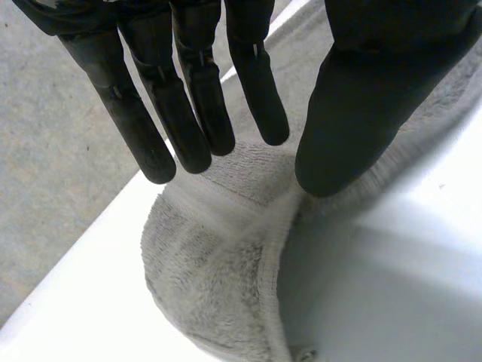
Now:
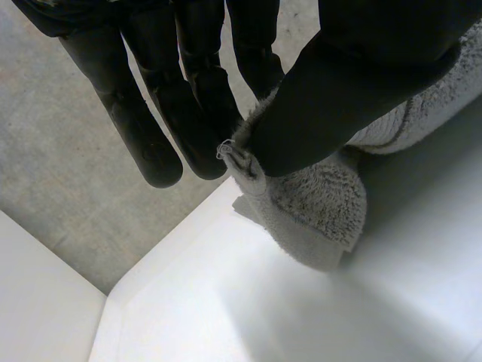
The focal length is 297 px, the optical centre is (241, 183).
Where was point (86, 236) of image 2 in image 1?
out of view
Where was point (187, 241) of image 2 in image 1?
[80, 262]
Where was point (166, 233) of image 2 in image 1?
[62, 254]
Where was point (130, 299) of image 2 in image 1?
[15, 341]
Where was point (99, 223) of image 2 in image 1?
out of view
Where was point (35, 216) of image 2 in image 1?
out of view
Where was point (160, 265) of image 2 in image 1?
[52, 293]
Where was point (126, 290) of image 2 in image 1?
[13, 330]
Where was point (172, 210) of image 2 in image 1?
[66, 227]
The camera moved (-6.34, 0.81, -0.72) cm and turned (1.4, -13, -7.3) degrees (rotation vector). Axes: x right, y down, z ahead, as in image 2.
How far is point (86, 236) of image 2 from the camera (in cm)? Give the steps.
Same point in image 1: out of view, so can't triangulate
Estimated depth ≈ 58.6 cm
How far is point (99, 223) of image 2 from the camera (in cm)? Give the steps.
Same point in image 1: out of view, so can't triangulate
Estimated depth ≈ 59.0 cm
